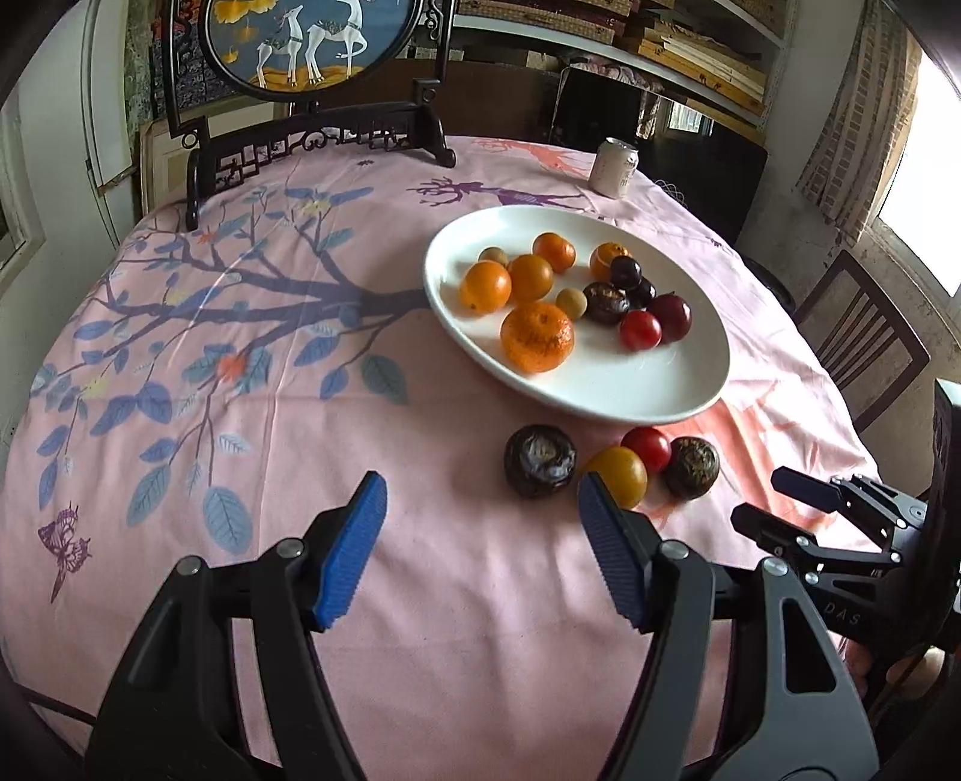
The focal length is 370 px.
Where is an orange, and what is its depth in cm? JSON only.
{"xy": [535, 331], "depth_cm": 21.7}
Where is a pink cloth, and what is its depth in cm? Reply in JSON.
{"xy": [265, 356], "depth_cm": 22.0}
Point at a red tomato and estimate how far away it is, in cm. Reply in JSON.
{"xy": [638, 326], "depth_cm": 25.0}
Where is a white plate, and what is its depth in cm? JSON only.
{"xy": [665, 383], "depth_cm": 25.1}
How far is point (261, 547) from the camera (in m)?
0.15
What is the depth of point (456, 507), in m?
0.18
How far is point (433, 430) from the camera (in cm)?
20.8
